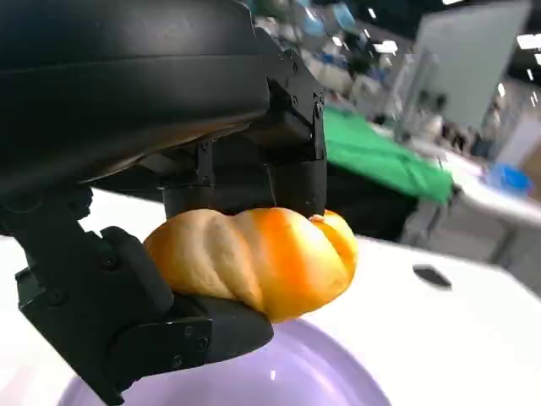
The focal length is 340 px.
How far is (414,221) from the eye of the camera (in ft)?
2.544

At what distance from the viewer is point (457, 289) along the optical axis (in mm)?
465

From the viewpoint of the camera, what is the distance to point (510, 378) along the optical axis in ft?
1.052

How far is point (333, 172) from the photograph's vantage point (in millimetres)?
718

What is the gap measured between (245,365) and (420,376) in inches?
6.35

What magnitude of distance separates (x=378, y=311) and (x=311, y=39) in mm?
994

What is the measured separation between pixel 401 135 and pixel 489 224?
0.577 m

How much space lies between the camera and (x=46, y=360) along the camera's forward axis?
210 millimetres

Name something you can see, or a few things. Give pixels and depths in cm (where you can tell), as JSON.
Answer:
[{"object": "plate", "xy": [296, 377], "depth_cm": 24.3}, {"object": "roll", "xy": [258, 259]}]

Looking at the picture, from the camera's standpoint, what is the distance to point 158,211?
0.433m

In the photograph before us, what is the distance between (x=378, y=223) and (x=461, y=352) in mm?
442

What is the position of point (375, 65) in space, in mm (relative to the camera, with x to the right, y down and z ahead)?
(1604, -2219, 5277)

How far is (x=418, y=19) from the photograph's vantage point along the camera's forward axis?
16.326 ft

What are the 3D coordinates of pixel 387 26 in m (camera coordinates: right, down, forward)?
(1.709, -2.709, 5.012)

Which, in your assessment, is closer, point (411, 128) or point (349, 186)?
point (349, 186)

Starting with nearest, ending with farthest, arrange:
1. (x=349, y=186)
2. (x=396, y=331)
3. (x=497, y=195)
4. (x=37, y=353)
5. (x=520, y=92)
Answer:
(x=37, y=353) < (x=396, y=331) < (x=349, y=186) < (x=497, y=195) < (x=520, y=92)

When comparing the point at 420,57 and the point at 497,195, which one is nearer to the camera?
the point at 497,195

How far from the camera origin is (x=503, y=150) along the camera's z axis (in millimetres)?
5195
